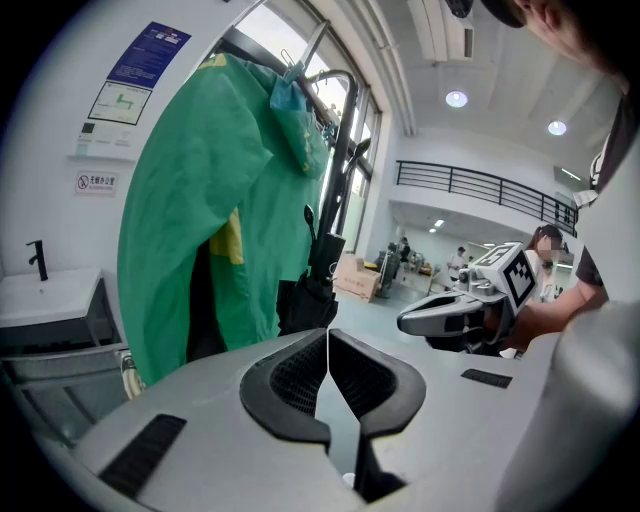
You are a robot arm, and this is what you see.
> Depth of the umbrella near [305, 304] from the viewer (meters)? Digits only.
0.24
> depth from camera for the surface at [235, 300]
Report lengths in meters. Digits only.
0.22
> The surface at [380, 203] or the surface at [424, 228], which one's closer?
surface at [380, 203]
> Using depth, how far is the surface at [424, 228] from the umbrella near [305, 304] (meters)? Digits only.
5.52
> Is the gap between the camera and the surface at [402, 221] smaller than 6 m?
Yes
